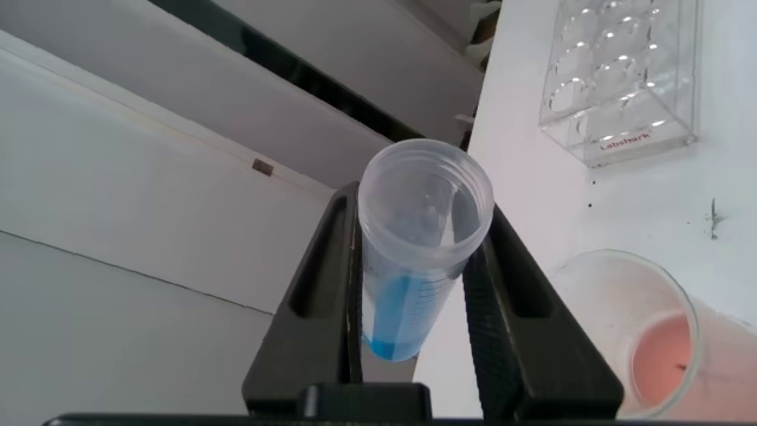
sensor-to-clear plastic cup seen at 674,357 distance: 23 centimetres.
